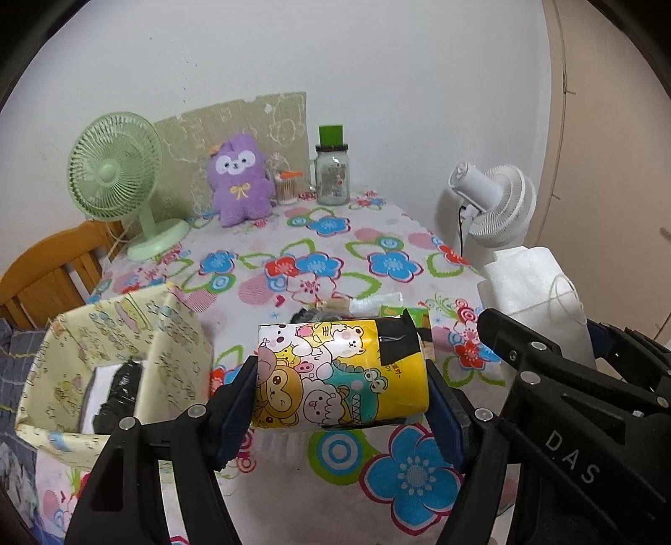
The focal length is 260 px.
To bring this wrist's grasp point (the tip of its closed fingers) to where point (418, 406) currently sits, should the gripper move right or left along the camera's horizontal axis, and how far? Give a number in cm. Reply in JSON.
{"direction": "right", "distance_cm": 3.2}

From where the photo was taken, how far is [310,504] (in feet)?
0.474

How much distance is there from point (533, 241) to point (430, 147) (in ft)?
2.524

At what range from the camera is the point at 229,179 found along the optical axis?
0.483 metres

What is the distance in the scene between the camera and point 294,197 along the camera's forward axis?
0.600 m

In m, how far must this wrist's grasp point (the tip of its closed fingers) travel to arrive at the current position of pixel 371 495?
0.121

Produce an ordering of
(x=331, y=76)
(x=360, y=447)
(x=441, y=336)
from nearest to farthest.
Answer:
(x=360, y=447) → (x=441, y=336) → (x=331, y=76)

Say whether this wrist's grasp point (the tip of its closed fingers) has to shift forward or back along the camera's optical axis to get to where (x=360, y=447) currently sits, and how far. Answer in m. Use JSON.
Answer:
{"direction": "forward", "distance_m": 0.052}

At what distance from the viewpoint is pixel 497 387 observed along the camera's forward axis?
0.212 metres

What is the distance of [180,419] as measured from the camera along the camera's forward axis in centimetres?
6.5

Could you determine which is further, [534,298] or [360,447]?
[360,447]

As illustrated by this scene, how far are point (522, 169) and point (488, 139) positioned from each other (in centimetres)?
28.9

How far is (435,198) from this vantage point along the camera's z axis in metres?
0.812

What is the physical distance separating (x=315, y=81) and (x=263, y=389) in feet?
2.269

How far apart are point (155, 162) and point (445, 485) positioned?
60.4 centimetres

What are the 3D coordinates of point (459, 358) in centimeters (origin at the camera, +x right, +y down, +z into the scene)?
(12.9, 6.9, 24.4)

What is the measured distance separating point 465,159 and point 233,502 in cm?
102.9

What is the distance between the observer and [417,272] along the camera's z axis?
0.365 meters

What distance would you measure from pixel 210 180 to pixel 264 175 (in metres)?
0.129

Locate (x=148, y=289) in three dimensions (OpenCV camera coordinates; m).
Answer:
(-0.178, -0.003, 0.195)

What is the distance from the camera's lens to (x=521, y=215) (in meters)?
0.564

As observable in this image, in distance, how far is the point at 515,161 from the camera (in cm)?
79.3

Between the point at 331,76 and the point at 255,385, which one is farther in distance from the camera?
the point at 331,76

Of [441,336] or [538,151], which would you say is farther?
[538,151]

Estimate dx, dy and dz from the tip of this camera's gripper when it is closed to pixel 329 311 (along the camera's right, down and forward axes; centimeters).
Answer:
(-0.9, -1.5, 15.0)

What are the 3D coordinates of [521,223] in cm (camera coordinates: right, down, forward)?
(51.7, -19.6, 57.2)

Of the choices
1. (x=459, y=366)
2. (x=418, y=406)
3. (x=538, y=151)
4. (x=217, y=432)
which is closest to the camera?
(x=217, y=432)
